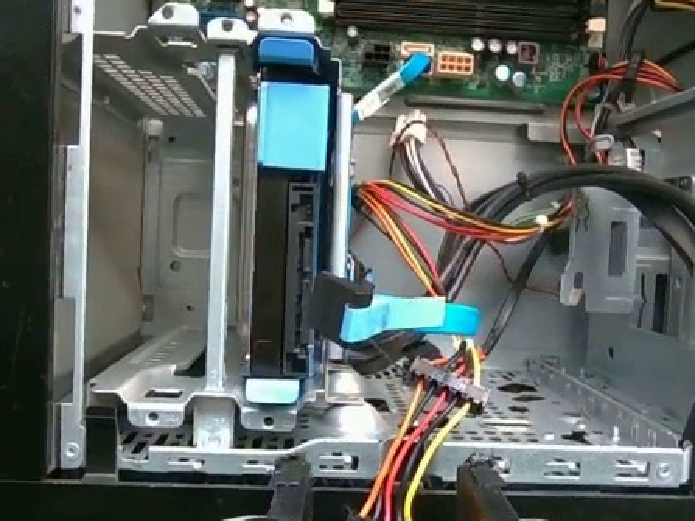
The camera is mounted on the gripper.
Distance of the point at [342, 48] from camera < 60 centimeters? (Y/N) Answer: Y
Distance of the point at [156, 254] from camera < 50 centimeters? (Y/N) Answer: Y
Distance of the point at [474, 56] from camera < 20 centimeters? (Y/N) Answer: N
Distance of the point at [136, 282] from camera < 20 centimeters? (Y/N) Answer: N
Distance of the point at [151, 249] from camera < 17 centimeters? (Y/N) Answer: N
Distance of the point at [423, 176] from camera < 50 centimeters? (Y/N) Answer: Y
